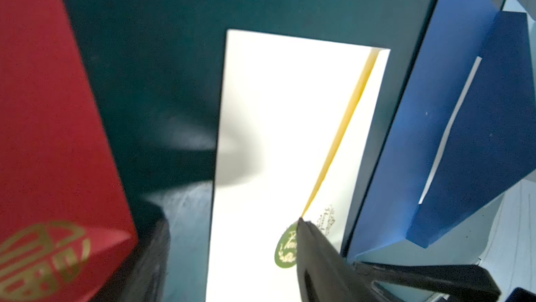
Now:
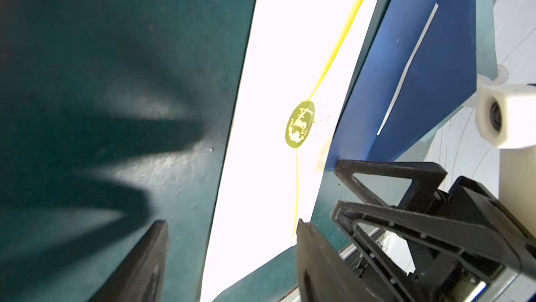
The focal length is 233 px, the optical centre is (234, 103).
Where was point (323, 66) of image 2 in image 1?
[314, 184]
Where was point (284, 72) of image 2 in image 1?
[263, 207]
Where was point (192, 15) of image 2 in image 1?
[145, 204]
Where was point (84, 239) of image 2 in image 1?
out of view
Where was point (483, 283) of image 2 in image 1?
out of view
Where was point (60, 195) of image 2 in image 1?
out of view
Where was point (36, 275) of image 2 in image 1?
out of view
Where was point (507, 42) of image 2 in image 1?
out of view
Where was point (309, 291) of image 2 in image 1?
on the gripper
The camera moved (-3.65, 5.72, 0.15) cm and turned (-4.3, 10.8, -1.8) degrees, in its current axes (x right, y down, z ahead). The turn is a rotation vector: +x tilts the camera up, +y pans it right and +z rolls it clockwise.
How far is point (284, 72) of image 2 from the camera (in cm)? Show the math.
Same point in image 1: (263, 207)
Lens distortion: small, but non-square pixels can throw off triangulation
Depth by eye ≈ 12.5 cm
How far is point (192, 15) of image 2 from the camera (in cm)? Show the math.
Same point in image 1: (145, 204)
Lens distortion: small, but non-square pixels can throw off triangulation
Depth by eye ≈ 8.2 cm
